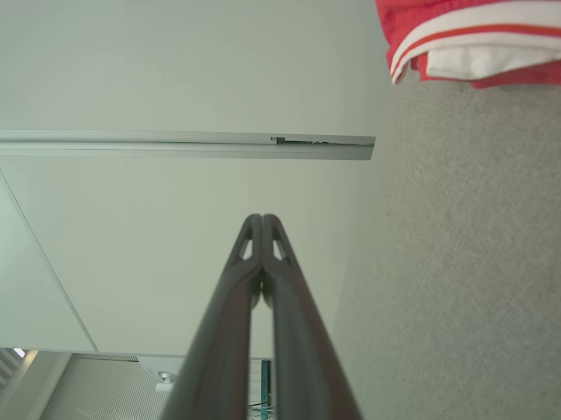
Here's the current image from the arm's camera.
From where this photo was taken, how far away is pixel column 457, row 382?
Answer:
~207 millimeters
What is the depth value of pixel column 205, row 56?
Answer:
~598 millimeters
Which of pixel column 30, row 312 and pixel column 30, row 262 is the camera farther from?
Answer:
pixel column 30, row 312
